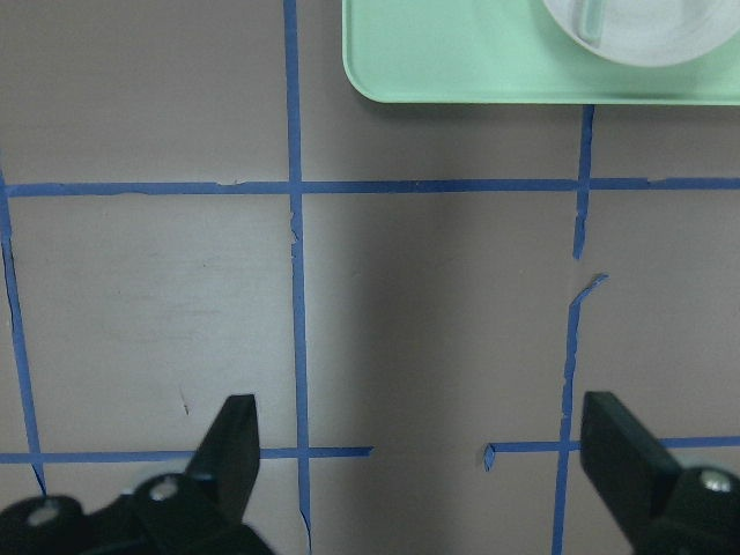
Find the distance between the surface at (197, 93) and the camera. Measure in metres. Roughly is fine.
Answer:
Around 0.42 metres.
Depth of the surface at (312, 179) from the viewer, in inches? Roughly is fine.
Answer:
17 inches from the camera.
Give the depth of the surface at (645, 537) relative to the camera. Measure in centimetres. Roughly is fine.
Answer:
The camera is 8 centimetres from the surface at (645, 537).
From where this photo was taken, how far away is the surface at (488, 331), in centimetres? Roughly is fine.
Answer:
The camera is 47 centimetres from the surface at (488, 331).
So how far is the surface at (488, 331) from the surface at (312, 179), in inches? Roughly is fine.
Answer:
Roughly 8 inches in a straight line.
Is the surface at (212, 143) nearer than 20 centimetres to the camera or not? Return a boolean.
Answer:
false
